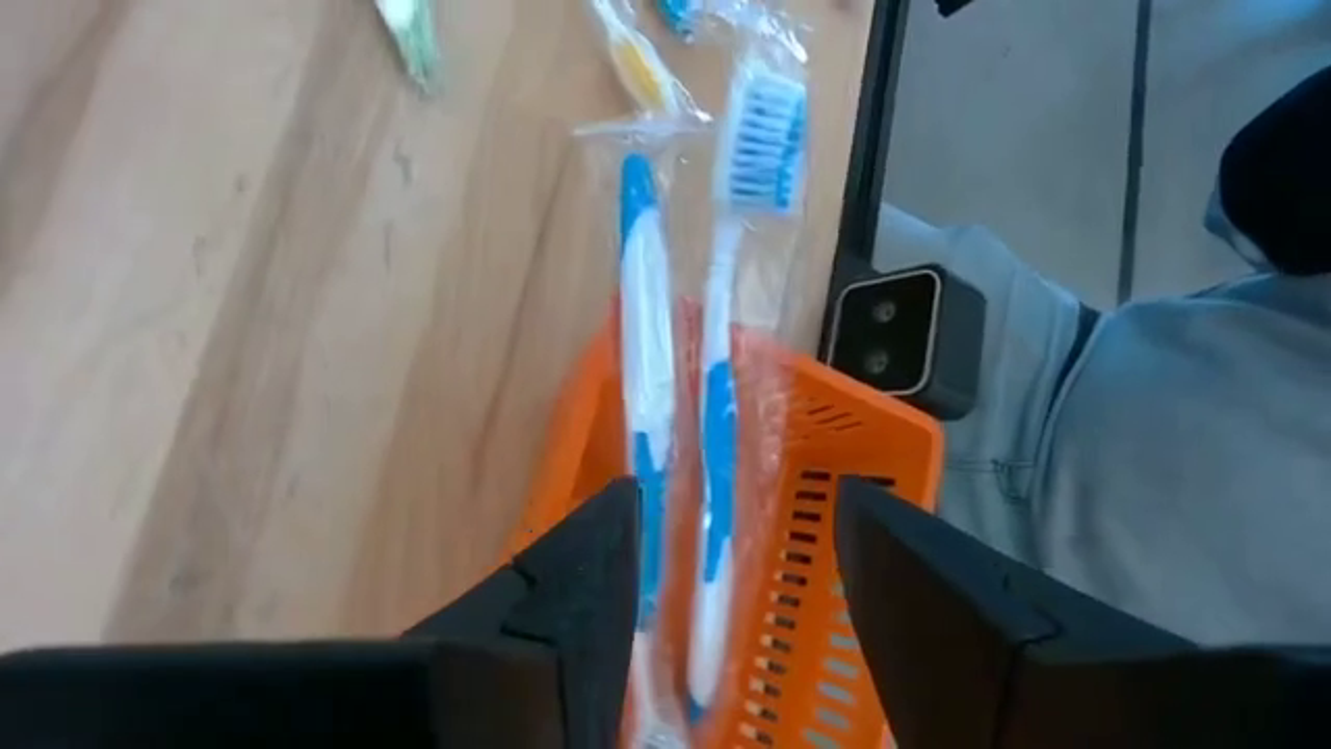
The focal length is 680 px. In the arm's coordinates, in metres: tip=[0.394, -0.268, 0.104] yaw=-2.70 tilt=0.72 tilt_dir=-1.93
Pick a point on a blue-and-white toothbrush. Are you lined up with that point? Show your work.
Blue-and-white toothbrush: at (645, 259)
Spot straight below the gripper: (522, 487)
Gap right in the image ≈ 0.000 m
Gap up in the image ≈ 0.049 m
Image right, in the arm's axes = (cos(yaw), sin(yaw)) = (cos(-2.70), sin(-2.70)) = (-0.904, -0.427)
Image up, in the arm's axes = (-sin(yaw), cos(yaw)) = (0.427, -0.904)
Move = gap right * image right + gap up * image up = 0.000 * (-0.904, -0.427) + 0.049 * (0.427, -0.904) = (0.021, -0.044) m
Target = tip + move = (0.394, -0.268) + (0.021, -0.044) = (0.415, -0.312) m
Distance to move = sqrt(0.021^2 + (-0.044)^2) = 0.049 m
Lined up (within 0.02 m)? 0.049 >= 0.02, so no
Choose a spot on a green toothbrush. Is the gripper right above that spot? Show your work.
Green toothbrush: at (419, 63)
Spot straight below the gripper: (522, 487)
Gap right in the image ≈ -0.035 m
Gap up in the image ≈ 0.118 m
Image right, in the arm's axes = (cos(yaw), sin(yaw)) = (cos(-2.70), sin(-2.70)) = (-0.904, -0.427)
Image up, in the arm's axes = (-sin(yaw), cos(yaw)) = (0.427, -0.904)
Move = gap right * image right + gap up * image up = -0.035 * (-0.904, -0.427) + 0.118 * (0.427, -0.904) = (0.082, -0.092) m
Target = tip + move = (0.394, -0.268) + (0.082, -0.092) = (0.476, -0.360) m
Distance to move = sqrt(0.082^2 + (-0.092)^2) = 0.123 m
Lined up (within 0.02 m)? 0.123 >= 0.02, so no
